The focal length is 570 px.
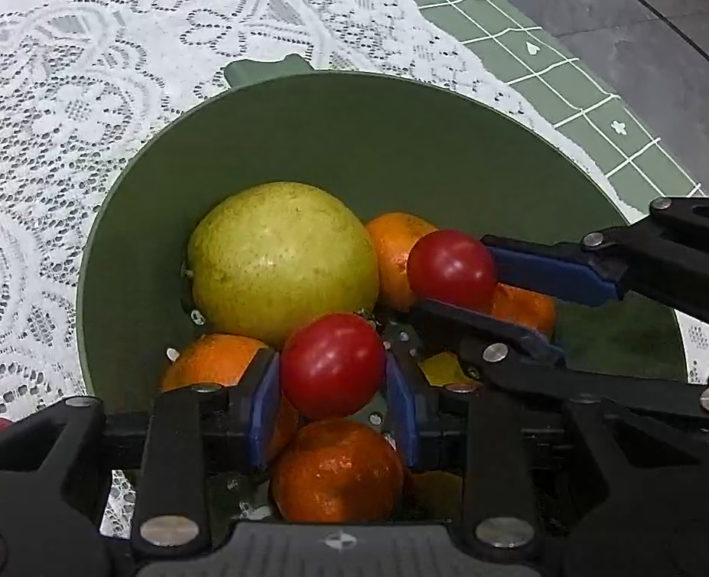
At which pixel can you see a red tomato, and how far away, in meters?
[333, 363], 0.143 meters

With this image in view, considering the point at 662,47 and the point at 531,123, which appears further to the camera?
the point at 662,47

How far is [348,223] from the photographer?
20.1 cm

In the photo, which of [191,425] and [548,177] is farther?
[548,177]

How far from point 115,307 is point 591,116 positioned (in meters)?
0.363

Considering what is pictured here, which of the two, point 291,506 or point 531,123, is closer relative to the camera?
point 291,506

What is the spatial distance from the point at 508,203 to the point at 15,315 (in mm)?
213

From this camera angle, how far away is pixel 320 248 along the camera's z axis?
19.1cm

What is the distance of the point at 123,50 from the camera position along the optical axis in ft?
0.996

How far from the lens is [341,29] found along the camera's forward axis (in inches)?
14.40

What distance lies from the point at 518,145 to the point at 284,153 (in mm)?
95

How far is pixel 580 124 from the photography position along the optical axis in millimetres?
376

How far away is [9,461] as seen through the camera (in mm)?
77

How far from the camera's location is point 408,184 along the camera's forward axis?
24.1 cm

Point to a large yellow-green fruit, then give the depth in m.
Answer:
[284, 261], 0.186 m

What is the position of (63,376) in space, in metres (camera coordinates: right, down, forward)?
(-0.113, 0.036, 0.201)

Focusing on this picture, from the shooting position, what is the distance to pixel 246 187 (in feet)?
0.690

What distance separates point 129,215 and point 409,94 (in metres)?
0.119

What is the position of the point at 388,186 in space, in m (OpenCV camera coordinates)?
(0.015, -0.043, 0.240)

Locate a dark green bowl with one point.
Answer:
(414,131)
